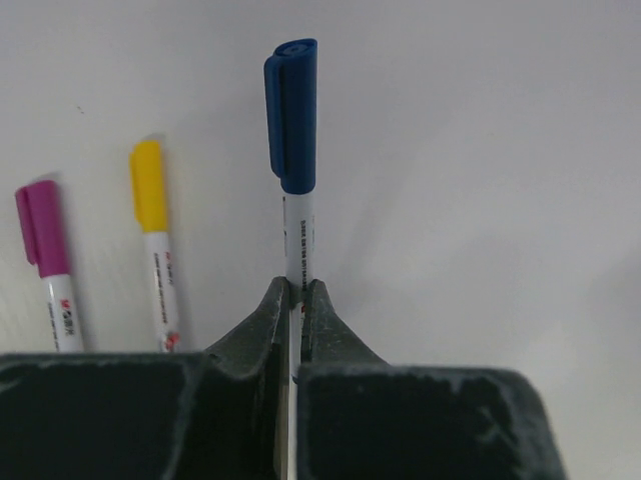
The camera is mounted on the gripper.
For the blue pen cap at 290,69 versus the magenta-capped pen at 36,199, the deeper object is the magenta-capped pen.
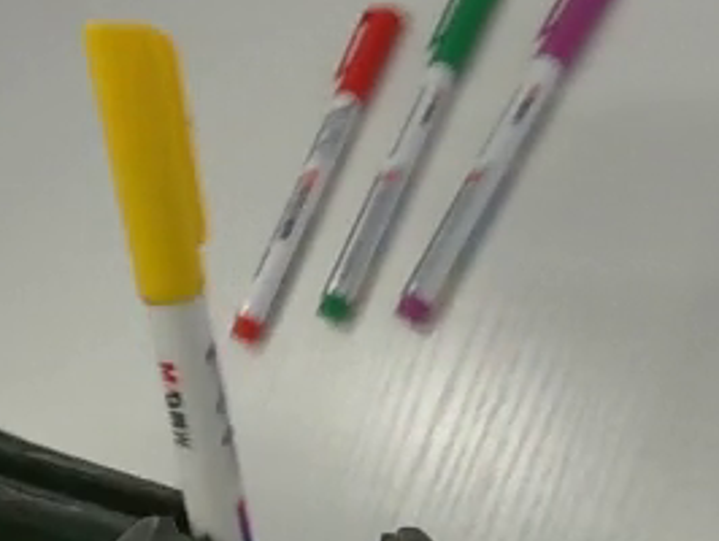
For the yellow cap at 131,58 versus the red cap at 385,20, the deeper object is the red cap.
